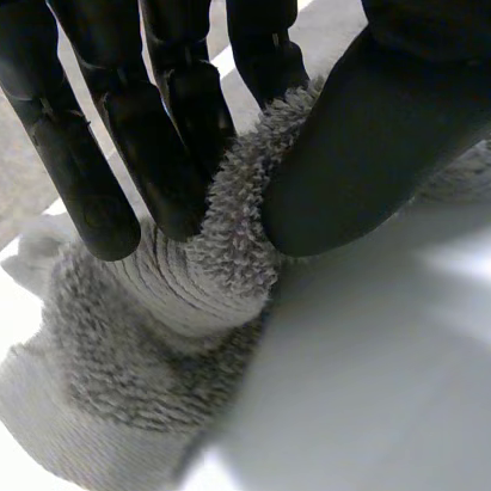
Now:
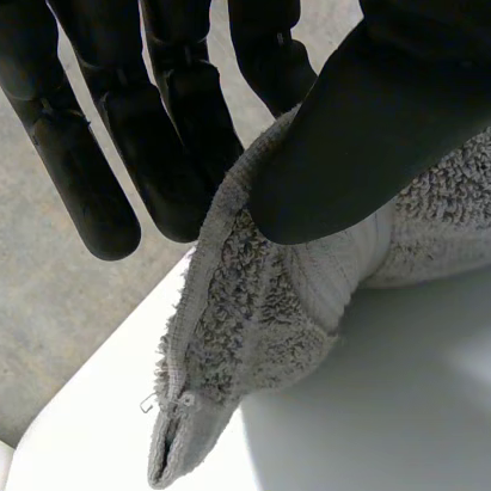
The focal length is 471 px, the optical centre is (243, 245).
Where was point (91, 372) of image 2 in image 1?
out of view
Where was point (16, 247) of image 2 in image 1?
out of view
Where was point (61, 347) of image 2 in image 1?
out of view
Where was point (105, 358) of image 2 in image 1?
out of view
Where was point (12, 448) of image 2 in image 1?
out of view
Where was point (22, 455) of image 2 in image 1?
out of view
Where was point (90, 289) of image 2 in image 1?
out of view
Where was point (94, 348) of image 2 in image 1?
out of view
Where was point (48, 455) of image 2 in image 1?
out of view
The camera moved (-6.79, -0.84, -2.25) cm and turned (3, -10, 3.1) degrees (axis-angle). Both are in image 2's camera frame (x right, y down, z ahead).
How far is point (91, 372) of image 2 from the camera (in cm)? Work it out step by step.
Same point in image 1: out of view, so can't triangulate
Estimated depth: about 56.9 cm
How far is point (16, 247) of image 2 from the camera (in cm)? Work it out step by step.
Same point in image 1: out of view, so can't triangulate
Estimated depth: about 56.2 cm
